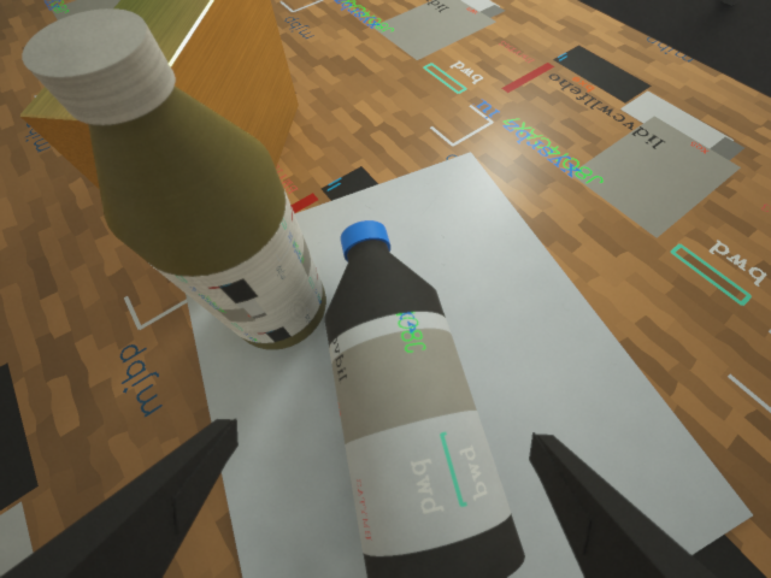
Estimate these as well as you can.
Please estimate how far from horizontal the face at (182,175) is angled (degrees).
60°

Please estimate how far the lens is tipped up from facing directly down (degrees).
26°

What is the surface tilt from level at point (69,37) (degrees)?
0°

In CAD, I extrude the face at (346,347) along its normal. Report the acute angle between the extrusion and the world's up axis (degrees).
43°

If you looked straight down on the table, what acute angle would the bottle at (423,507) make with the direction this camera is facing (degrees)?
11°

